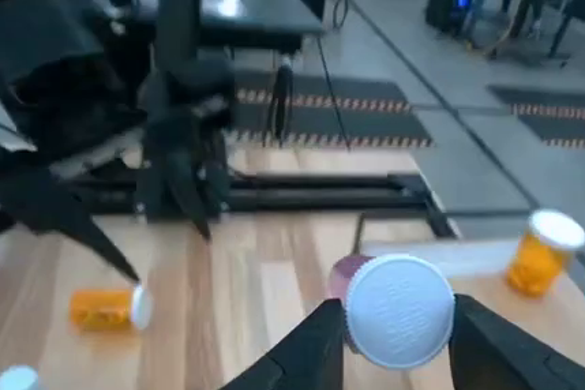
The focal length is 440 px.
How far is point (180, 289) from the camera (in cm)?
51.4
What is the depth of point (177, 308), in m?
0.49
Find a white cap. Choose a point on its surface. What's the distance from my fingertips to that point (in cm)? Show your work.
Where the fingertips would meet: at (393, 317), depth ≈ 10.9 cm
White cap: at (400, 293), depth ≈ 10.1 cm
Forward = object depth - fingertip depth = 10.1 - 10.9 = -0.8 cm
Right of the fingertips ≈ 0.1 cm
Down from the fingertips ≈ -0.7 cm
Total distance = √(forward² + right² + down²) = √((-0.8)² + 0.1² + (-0.7)²) = 1.1 cm
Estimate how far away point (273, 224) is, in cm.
63.2
